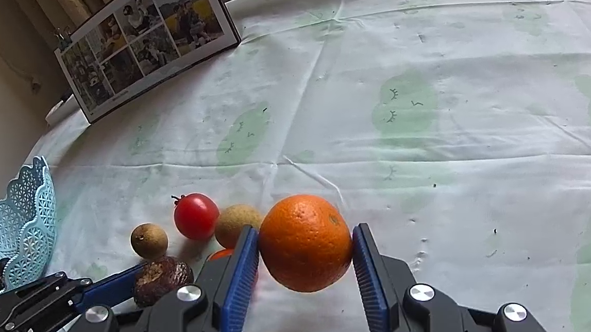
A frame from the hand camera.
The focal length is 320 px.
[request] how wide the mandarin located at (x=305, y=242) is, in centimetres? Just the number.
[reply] 3.5
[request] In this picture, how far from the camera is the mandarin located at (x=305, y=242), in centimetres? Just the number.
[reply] 10.9
